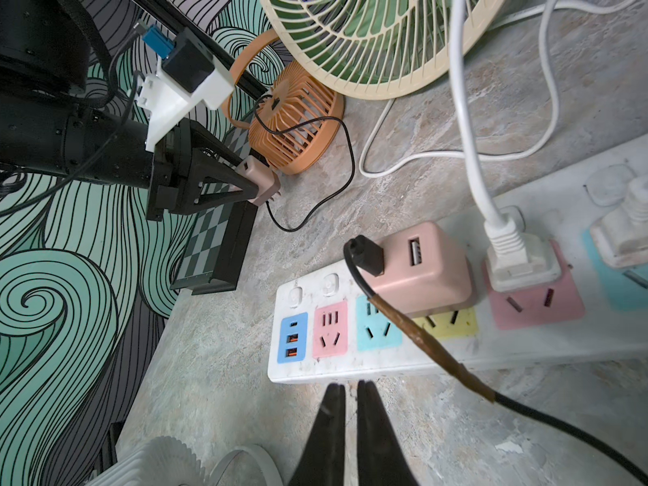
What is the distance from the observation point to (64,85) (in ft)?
0.792

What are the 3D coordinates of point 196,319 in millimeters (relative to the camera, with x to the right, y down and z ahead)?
(-214, 120, 483)

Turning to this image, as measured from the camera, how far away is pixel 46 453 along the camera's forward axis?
0.512 metres

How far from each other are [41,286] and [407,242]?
2.074 feet

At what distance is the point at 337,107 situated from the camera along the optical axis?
0.353m

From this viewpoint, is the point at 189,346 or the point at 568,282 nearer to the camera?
the point at 568,282

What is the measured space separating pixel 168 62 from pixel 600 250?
27.3 cm

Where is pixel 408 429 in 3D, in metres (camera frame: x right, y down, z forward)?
(0.055, 0.111, 0.171)

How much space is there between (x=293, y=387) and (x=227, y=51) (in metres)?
0.670

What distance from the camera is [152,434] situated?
1.435ft

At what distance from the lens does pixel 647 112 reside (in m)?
0.133

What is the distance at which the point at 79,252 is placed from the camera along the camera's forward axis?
0.522 m

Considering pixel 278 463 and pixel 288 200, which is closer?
pixel 278 463

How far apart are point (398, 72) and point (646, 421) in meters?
0.250

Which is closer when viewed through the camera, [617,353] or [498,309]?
[617,353]

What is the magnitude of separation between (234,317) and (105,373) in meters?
0.355

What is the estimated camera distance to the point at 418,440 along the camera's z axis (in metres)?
0.165

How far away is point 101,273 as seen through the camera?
1.777 feet

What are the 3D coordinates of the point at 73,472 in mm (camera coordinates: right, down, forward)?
(-445, 382, 532)

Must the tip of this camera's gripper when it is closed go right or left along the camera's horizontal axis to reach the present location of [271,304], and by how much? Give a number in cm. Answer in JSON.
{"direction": "left", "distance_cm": 6.8}

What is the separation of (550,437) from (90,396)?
69.9 centimetres

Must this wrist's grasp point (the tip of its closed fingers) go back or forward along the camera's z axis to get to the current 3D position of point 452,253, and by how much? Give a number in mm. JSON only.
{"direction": "forward", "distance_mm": 25}

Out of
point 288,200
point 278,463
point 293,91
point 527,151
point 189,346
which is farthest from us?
point 189,346

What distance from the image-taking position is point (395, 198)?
0.805ft

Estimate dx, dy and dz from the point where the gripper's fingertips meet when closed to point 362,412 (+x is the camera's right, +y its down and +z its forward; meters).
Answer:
(0.003, -0.004, -0.018)

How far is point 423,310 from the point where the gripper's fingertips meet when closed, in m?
0.063

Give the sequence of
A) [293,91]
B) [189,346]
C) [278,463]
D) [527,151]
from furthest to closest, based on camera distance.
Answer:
[189,346], [293,91], [278,463], [527,151]
